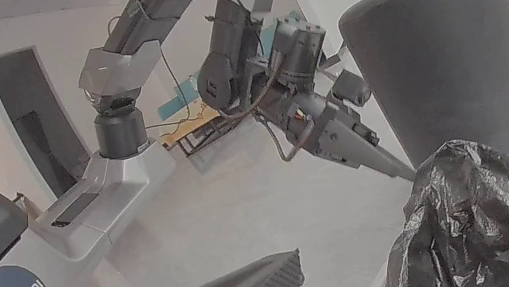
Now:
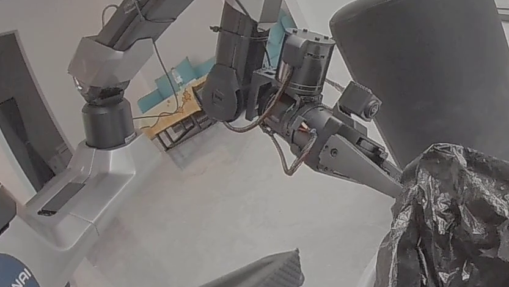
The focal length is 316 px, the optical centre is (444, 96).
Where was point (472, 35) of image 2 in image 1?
[483, 29]
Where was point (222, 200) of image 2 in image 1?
[241, 204]
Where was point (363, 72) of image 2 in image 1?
[374, 71]
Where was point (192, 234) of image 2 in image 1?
[212, 238]
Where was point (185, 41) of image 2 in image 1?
[202, 48]
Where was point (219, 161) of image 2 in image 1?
[238, 166]
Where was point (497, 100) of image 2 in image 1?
out of view
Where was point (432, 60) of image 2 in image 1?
[443, 57]
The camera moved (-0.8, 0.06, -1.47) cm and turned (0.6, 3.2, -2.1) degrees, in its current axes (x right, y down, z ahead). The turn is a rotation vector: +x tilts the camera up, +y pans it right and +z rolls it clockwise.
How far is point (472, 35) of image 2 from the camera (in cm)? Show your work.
Match in image 1: (483, 29)
Lens distortion: small
Corrected for the turn = (483, 29) rotated by (-0.6, -3.2, 2.1) degrees = (467, 34)
Shift in x = 467 − 472 = -5 px, too small to triangulate
Depth by eye ≈ 51.6 cm
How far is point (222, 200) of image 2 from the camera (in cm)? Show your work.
Match in image 1: (241, 204)
Lens distortion: too large to triangulate
Depth by eye ≈ 106.9 cm
